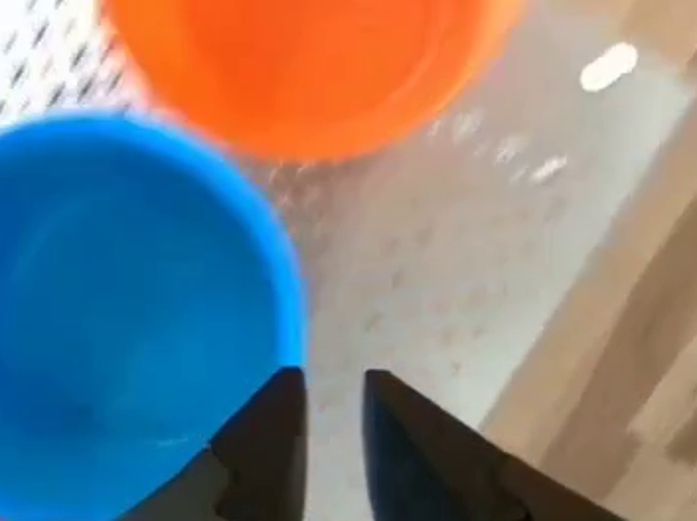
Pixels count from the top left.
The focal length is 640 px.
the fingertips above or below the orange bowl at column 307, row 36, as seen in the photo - below
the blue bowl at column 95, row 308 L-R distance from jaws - left by 8 cm
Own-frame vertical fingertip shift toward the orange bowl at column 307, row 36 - up
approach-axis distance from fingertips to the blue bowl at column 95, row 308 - 11 cm
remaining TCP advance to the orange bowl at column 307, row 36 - 14 cm
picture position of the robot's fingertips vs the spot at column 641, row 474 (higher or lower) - higher
